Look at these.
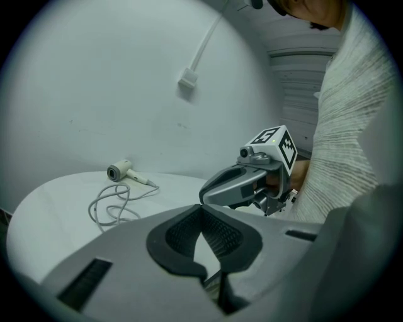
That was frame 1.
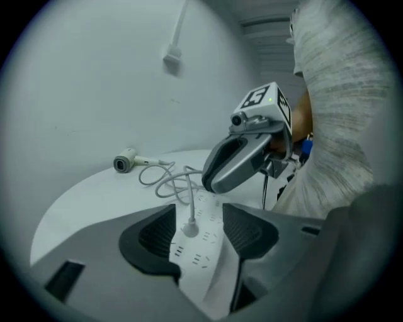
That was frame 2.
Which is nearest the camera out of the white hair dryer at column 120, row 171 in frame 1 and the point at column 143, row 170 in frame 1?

the white hair dryer at column 120, row 171 in frame 1

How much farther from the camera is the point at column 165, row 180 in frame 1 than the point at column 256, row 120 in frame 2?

38.0 centimeters

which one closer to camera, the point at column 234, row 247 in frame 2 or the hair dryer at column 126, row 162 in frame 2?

the point at column 234, row 247 in frame 2

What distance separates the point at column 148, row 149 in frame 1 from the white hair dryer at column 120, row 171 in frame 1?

18.8 centimeters

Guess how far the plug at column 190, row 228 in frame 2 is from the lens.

13.8 centimeters

